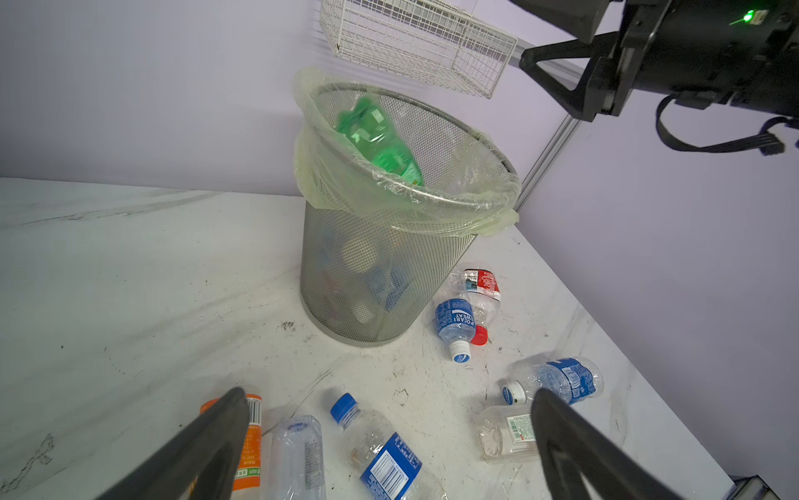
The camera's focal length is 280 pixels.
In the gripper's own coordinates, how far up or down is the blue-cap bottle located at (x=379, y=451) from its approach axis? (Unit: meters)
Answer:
0.231m down
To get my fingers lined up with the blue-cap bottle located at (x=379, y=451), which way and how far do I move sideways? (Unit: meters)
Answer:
0.014m left
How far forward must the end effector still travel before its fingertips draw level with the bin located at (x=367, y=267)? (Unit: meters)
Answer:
0.213m
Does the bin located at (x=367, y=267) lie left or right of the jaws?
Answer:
left
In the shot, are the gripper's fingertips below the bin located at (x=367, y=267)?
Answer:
yes
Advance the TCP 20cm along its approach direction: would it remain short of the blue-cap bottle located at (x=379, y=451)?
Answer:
no
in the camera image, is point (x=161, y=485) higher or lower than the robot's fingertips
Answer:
lower
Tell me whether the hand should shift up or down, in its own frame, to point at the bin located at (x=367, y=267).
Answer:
down
